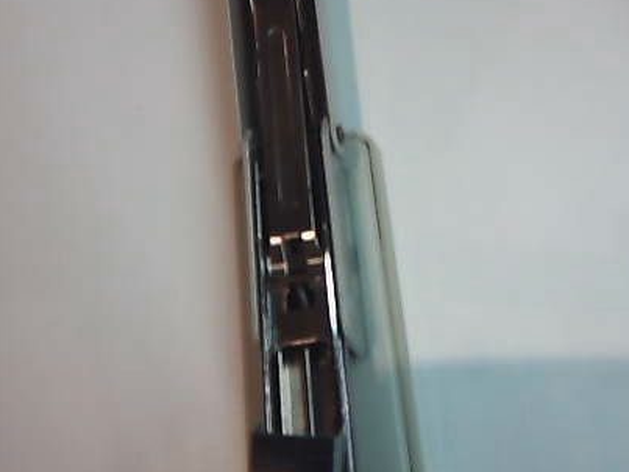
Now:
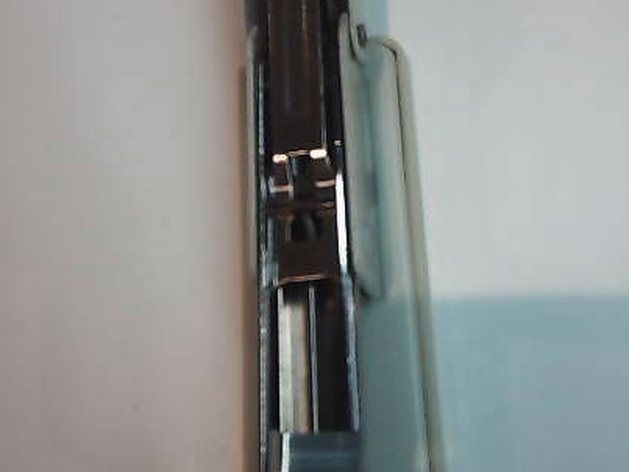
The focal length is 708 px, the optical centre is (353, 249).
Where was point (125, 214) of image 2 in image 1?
[136, 281]
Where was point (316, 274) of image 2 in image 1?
[310, 338]
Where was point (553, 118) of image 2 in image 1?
[514, 205]
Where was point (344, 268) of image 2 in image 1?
[334, 332]
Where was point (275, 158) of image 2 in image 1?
[271, 241]
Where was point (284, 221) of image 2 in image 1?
[281, 294]
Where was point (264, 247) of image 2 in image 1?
[265, 317]
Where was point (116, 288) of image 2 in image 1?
[125, 347]
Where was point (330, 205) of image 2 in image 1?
[319, 279]
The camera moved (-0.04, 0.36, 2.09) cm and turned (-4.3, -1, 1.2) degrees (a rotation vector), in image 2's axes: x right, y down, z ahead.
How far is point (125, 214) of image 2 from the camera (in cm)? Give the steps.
In image 1: (136, 281)
Lens distortion: small
With the camera's turn undone = (136, 281) rotated by (4.3, 1, -1.2) degrees = (150, 232)
Disparity in x = 150 - 125 = 25 px
Pixels from centre = 150 - 353 = -203 px
Depth = (focal length · move right - pixels from centre · move ahead) / disparity = (708 · (-0.04) - (-203) · 2.09) / 25 = (-28.32 - (-424.27)) / 25 = 395.95 / 25 = 15.8 cm
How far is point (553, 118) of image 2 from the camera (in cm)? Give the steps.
In image 1: (514, 205)
Lens distortion: small
With the camera's turn undone = (514, 205) rotated by (4.3, 1, -1.2) degrees = (527, 147)
Disparity in y = 147 - 118 = 29 px
Pixels from centre = 147 - 249 = -102 px
Depth = (focal length · move down - pixels from centre · move ahead) / disparity = (708 · 0.36 - (-102) · 2.09) / 29 = (254.88 - (-213.18)) / 29 = 468.06 / 29 = 16.1 cm
